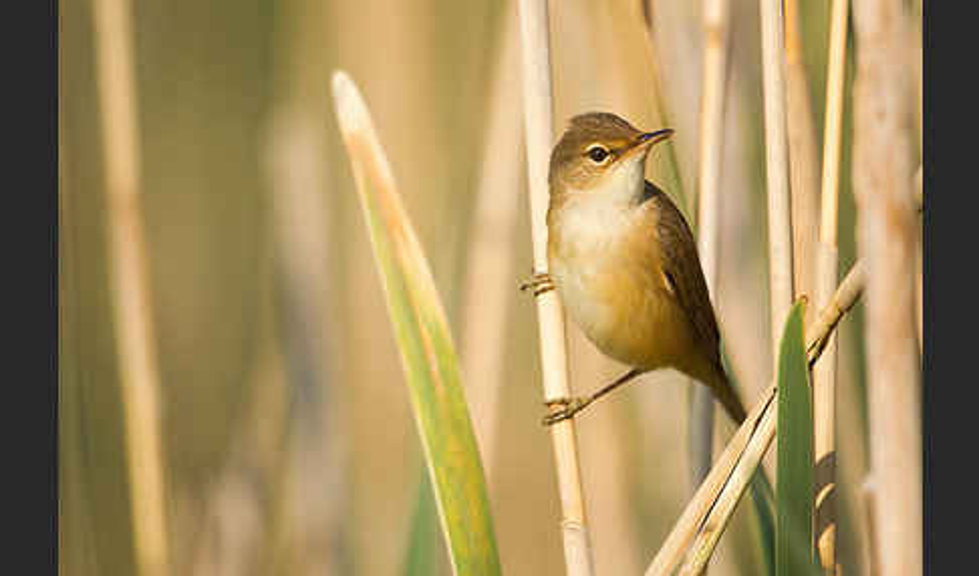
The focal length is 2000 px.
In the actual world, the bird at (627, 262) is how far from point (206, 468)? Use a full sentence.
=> The bird at (627, 262) and point (206, 468) sit about 0.206 meters from each other.
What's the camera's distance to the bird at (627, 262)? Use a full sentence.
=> The depth of the bird at (627, 262) is 0.573 meters.
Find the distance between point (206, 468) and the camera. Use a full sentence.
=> In camera coordinates, point (206, 468) has a depth of 0.706 meters.
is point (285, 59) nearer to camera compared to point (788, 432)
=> no
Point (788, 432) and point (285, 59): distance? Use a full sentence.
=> The segment joining point (788, 432) and point (285, 59) has a length of 0.275 meters.
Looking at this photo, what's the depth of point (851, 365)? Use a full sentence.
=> The distance from the camera to point (851, 365) is 0.587 meters.
